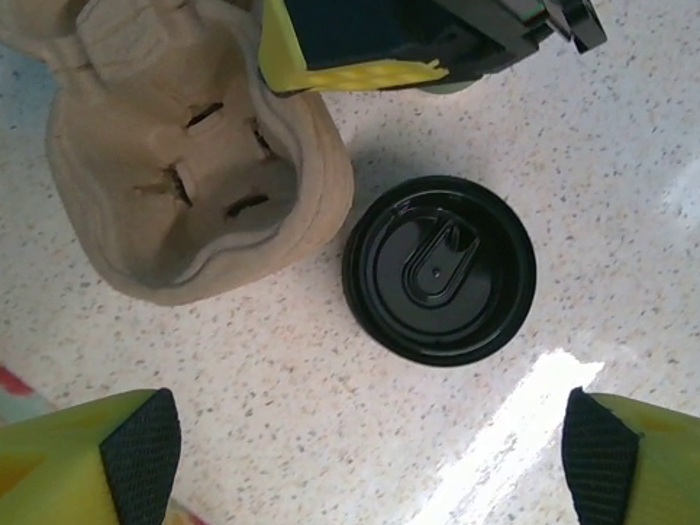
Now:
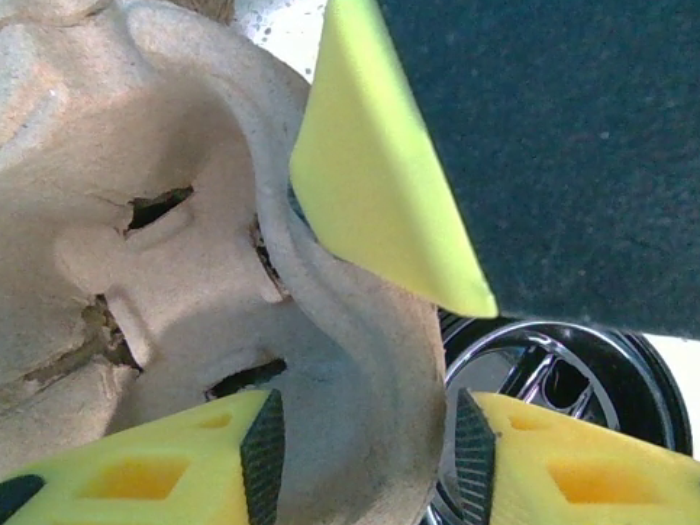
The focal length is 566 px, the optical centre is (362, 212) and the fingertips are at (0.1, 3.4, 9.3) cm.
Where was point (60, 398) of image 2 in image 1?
[150, 202]
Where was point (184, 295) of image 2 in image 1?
[215, 160]
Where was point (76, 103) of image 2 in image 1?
[171, 42]
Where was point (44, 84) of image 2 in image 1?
[159, 33]
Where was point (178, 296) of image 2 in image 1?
[212, 161]
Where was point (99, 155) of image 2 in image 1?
[179, 72]
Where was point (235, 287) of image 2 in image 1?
[241, 155]
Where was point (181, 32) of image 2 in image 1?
[218, 12]
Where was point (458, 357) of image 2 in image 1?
[385, 210]
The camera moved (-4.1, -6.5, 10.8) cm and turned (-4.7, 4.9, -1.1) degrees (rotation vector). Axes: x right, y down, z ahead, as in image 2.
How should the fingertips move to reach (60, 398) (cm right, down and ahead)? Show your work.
Match in image 1: (150, 202)
Lens distortion: small
Without the rotation = (150, 202) rotated by (4.7, -4.9, 1.1) degrees = (92, 149)
Disparity in y = 149 − 398 = -249 px
Pixels from centre = 149 − 212 = -63 px
Depth = (focal length × move down − pixels from centre × move ahead) / disparity = (566 × (-6.5) − (-63) × 10.8) / (-249) = (-3679 − (-680.4)) / (-249) = -2998.6 / (-249) = 12.0 cm
Right of the camera = (x − centre x) × depth / focal length = (60 − 362) × 12.0 / 566 = -6.4 cm
Down from the camera = (y − centre y) × depth / focal length = (398 − 212) × 12.0 / 566 = 3.9 cm
From the fingertips = (right, down, depth) − fingertips = (-6.4, 3.9, 12.0) − (0.1, 3.4, 9.3) = (-6.5, 0.5, 2.7) cm
Between the fingers? no
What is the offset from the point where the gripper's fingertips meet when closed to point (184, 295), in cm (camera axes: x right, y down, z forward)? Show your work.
Match in image 1: (215, 160)
Lens distortion: small
Without the rotation = (215, 160) rotated by (4.7, -4.9, 1.1) degrees = (162, 107)
Disparity in y = 107 − 295 = -188 px
Pixels from centre = 107 − 212 = -105 px
Depth = (focal length × move down − pixels from centre × move ahead) / disparity = (566 × (-6.5) − (-105) × 10.8) / (-188) = (-3679 − (-1134)) / (-188) = -2545 / (-188) = 13.5 cm
Right of the camera = (x − centre x) × depth / focal length = (184 − 362) × 13.5 / 566 = -4.2 cm
Down from the camera = (y − centre y) × depth / focal length = (295 − 212) × 13.5 / 566 = 2.0 cm
From the fingertips = (right, down, depth) − fingertips = (-4.2, 2.0, 13.5) − (0.1, 3.4, 9.3) = (-4.3, -1.4, 4.2) cm
Between the fingers? no
